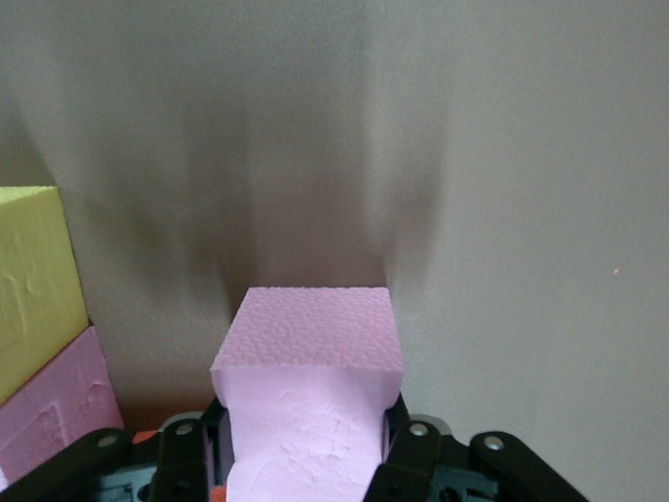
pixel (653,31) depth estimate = 0.148 m
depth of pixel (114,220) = 0.165 m
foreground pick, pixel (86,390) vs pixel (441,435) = pixel (441,435)
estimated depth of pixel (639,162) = 0.163 m
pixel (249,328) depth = 0.140 m
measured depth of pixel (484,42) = 0.147 m
